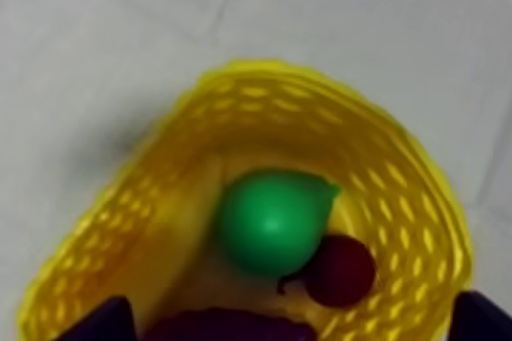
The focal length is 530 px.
### Where would you grab the red fruit @ (x=341, y=271), its right or left side, to pull it in toward the middle of the image?
Left

### Imagine wiping the image blank with a sideways stroke beginning at the left border. Does the red fruit @ (x=341, y=271) vanish ahead of the centre point?
No

### In top-left-origin pixel coordinates, is the y of the red fruit @ (x=341, y=271) minus the y of the pear positive or negative?
Positive

